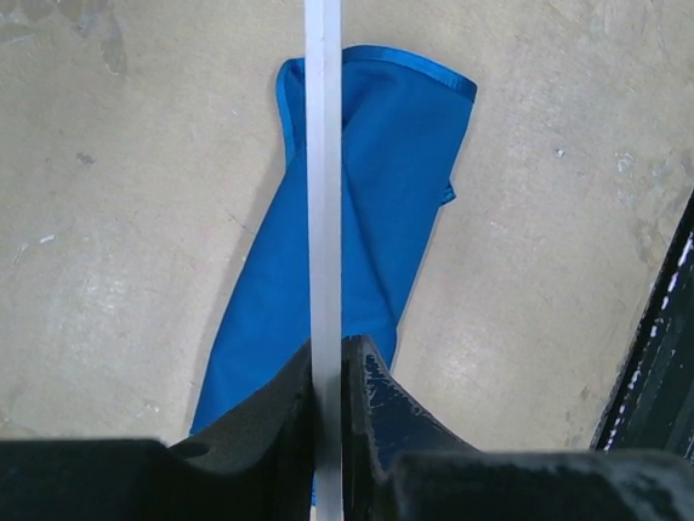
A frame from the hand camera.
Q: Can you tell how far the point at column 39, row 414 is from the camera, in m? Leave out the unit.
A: 0.327
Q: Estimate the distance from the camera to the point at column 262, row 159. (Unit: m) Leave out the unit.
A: 0.317
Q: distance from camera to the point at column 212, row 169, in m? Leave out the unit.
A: 0.316
